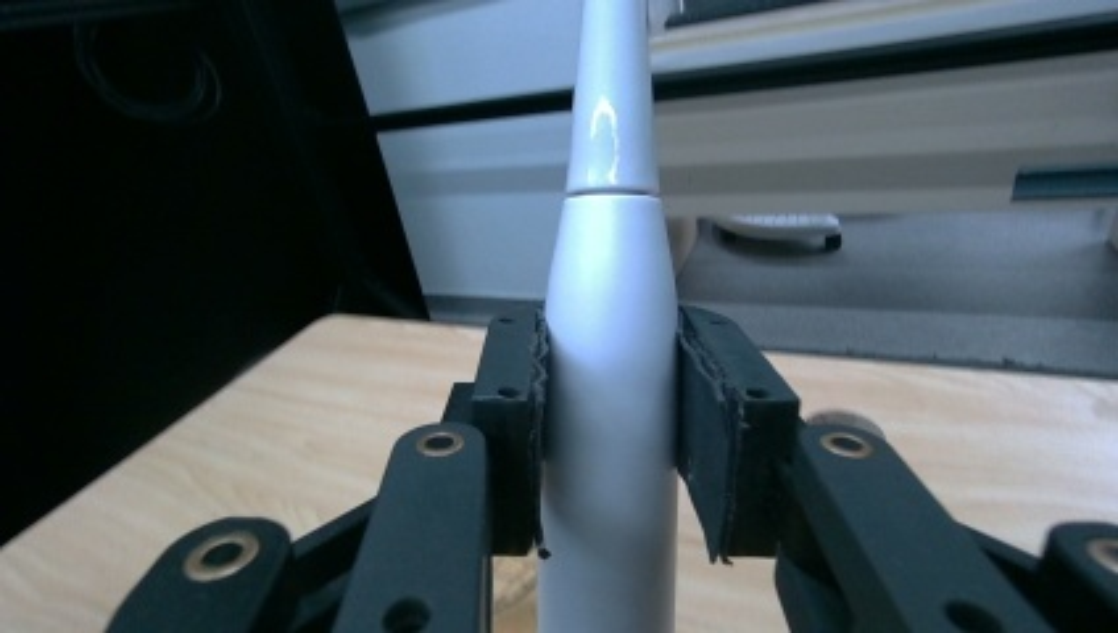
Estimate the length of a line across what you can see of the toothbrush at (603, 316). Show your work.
Real size ~ 2.2 cm
Endpoints: (546, 316), (676, 317)
Size in the image = sqrt((676 - 546)**2 + (317 - 316)**2) = 130 px
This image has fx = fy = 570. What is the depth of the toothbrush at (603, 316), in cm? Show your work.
Depth = focal length * real size / size in the image = 570 * 2.2 / 130 = 9.6 cm
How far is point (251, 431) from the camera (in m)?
0.49
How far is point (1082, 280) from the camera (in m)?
1.32
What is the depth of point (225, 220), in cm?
134.5
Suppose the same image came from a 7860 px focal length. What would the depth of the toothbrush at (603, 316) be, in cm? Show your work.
Depth = focal length * real size / size in the image = 7860 * 2.2 / 130 = 133.0 cm
